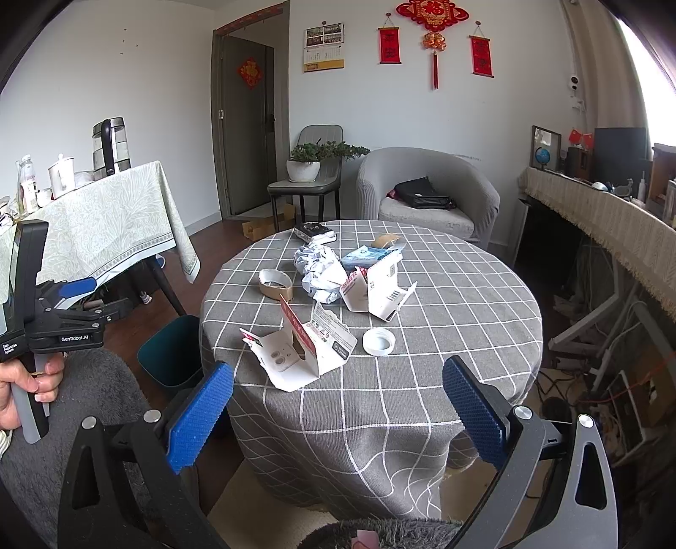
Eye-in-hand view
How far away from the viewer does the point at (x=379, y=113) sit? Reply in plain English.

Relative to the camera, the point at (x=379, y=113) sits at a depth of 1469 mm.

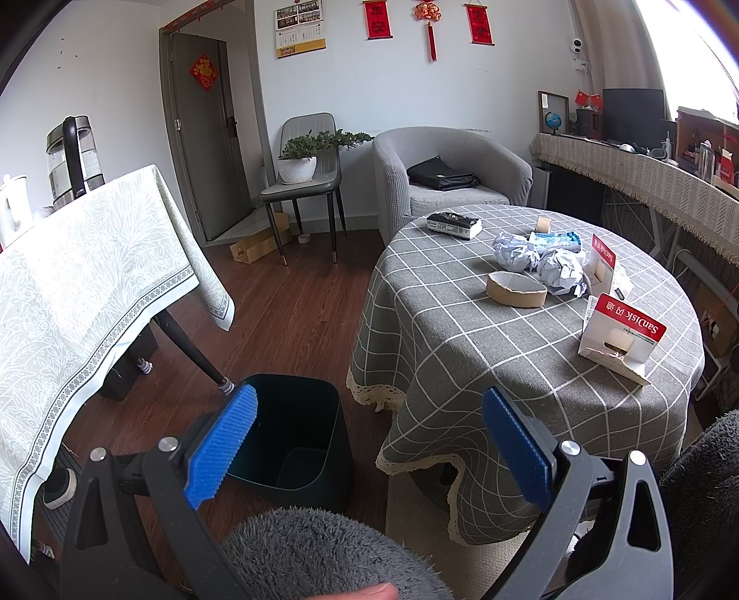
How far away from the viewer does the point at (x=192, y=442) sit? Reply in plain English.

Relative to the camera, the point at (x=192, y=442) sits at a depth of 67 mm.

